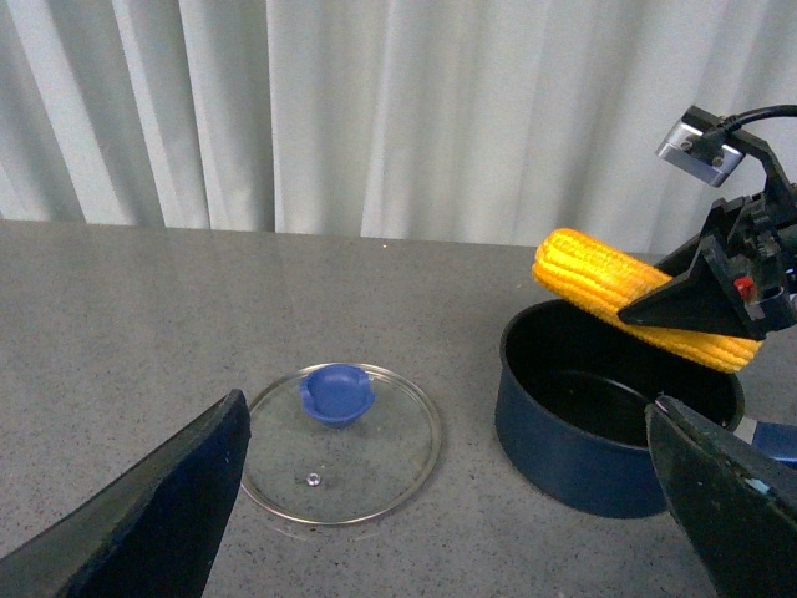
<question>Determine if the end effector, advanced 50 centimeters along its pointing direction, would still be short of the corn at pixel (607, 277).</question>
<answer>No</answer>
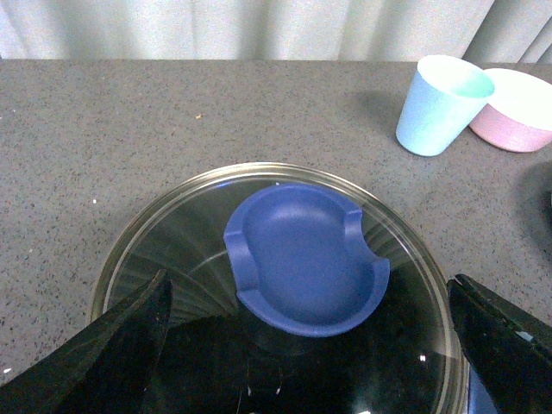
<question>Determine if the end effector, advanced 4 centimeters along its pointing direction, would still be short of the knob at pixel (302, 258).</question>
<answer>No</answer>
